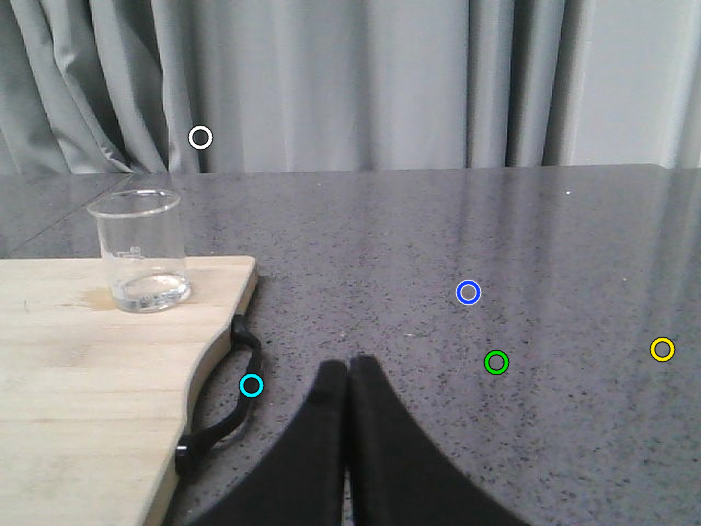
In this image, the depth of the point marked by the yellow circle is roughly 0.298 m.
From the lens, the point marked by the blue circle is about 0.366 m away.
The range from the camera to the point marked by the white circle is 0.695 m.
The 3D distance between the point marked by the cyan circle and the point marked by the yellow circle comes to 0.222 m.
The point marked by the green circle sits 0.289 m from the camera.
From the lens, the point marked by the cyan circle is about 0.258 m away.
